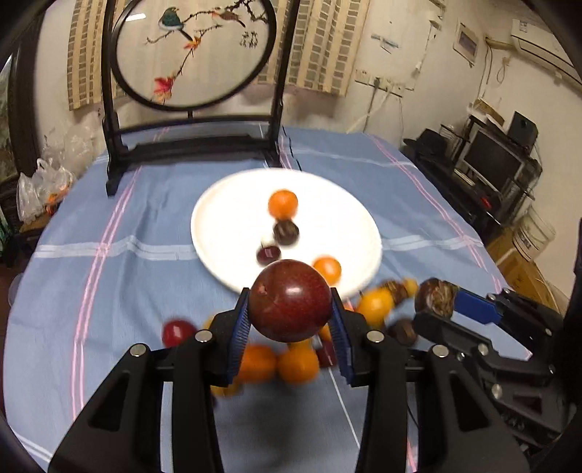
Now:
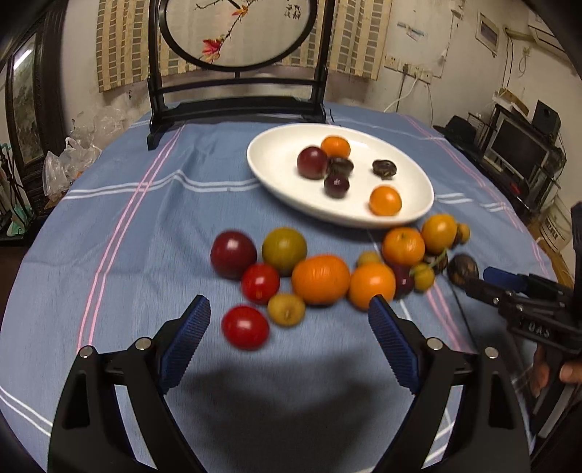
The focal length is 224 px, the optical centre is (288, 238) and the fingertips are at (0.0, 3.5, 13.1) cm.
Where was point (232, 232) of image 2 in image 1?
[176, 322]
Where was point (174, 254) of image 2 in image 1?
[133, 330]
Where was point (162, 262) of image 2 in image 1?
[125, 339]
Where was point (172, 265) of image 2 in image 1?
[133, 342]
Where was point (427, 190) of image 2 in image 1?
[375, 247]
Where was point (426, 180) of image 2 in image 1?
[376, 235]
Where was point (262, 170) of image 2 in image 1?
[202, 245]
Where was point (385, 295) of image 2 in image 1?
[311, 377]
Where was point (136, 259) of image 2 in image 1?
[104, 332]
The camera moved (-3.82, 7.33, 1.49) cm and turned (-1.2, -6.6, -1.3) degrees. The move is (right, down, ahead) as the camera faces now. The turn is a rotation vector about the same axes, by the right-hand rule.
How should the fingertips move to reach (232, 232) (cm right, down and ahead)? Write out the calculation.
Same point in image 1: (176, 322)
Lens distortion: too large to triangulate
Depth ≈ 16.8 cm
Right of the camera = (x − centre x) × depth ÷ focal length = (232 − 288) × 16.8 ÷ 224 = -4.2 cm
Down from the camera = (y − centre y) × depth ÷ focal length = (232 − 238) × 16.8 ÷ 224 = -0.5 cm
From the fingertips = (right, down, depth) − fingertips = (-4.2, -0.5, 16.8) − (0.0, 3.5, 13.1) = (-4.2, -4.0, 3.7) cm
Is that point where the fingertips would close? no
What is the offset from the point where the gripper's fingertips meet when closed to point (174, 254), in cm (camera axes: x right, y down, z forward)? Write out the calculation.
Same point in image 1: (133, 330)
Lens distortion: too large to triangulate
Depth ≈ 17.6 cm
Right of the camera ≈ -9.9 cm
Down from the camera ≈ 1.4 cm
From the fingertips = (right, down, depth) − fingertips = (-9.9, 1.4, 17.6) − (0.0, 3.5, 13.1) = (-9.9, -2.1, 4.5) cm
Is that point where the fingertips would close? no
